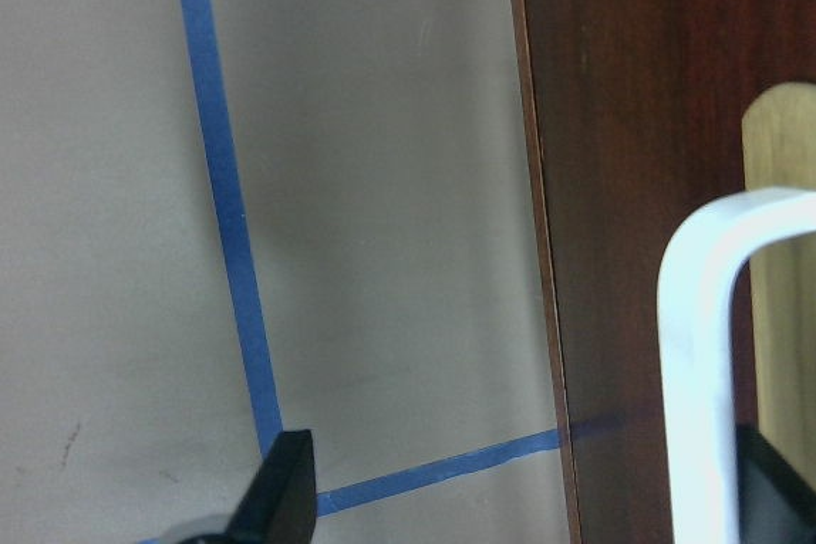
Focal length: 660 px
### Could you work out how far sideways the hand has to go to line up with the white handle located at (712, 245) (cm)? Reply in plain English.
My estimate is 4 centimetres to the right.

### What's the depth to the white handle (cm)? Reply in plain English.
Somewhere near 13 centimetres.

